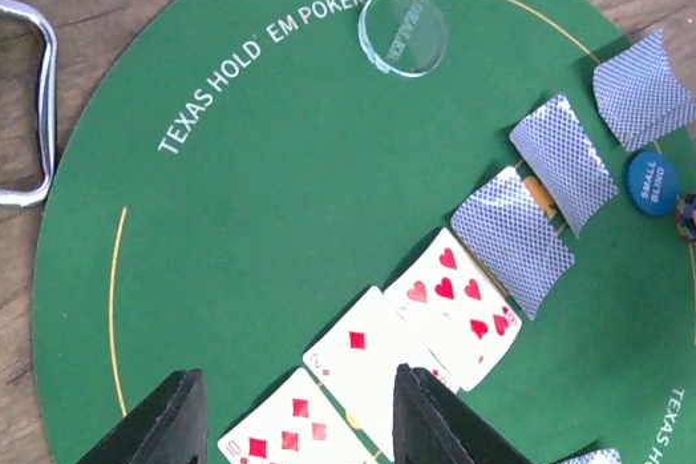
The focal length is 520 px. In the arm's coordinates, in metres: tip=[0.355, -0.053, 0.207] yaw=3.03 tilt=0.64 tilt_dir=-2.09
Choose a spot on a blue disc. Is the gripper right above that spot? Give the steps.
Blue disc: at (654, 181)
Where the gripper would land: (199, 327)
Error right in the picture ≈ 0.334 m
Error up in the picture ≈ 0.095 m
Picture right, in the arm's axes = (cos(yaw), sin(yaw)) = (cos(3.03), sin(3.03)) = (-0.994, 0.111)
Picture up, in the arm's axes = (-sin(yaw), cos(yaw)) = (-0.111, -0.994)
Move = error right × picture right + error up × picture up = 0.334 × (-0.994, 0.111) + 0.095 × (-0.111, -0.994) = (-0.343, -0.057) m
New position = tip + move = (0.355, -0.053) + (-0.343, -0.057) = (0.012, -0.110) m
Length of the move = √((-0.343)² + (-0.057)²) = 0.348 m
Lined up (within 0.02 m)? 0.348 ≥ 0.02, so no
